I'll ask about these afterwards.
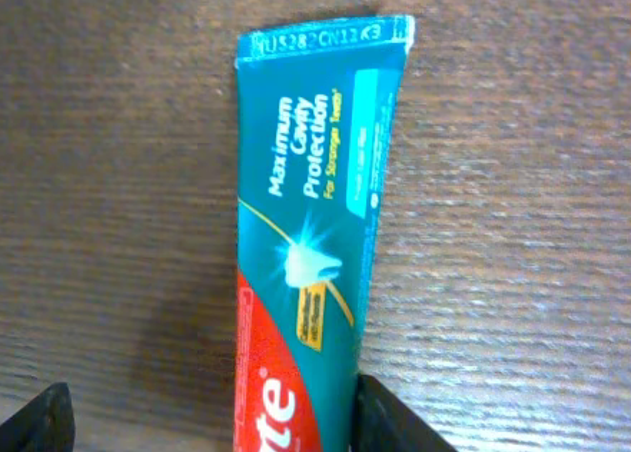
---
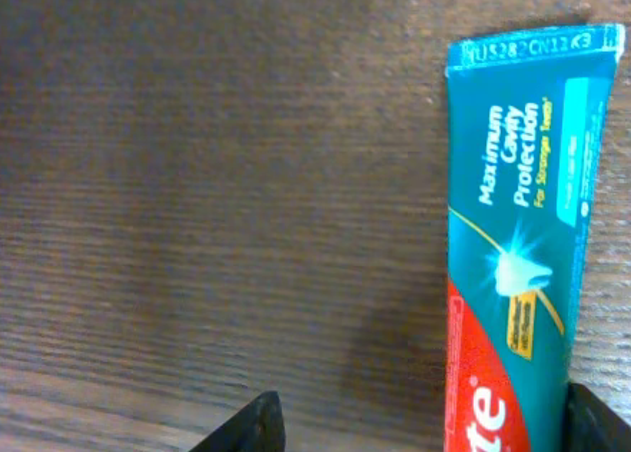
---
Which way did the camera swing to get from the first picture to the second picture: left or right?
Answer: left
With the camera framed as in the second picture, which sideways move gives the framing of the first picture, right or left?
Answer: right
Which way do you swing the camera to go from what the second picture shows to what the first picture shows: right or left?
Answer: right
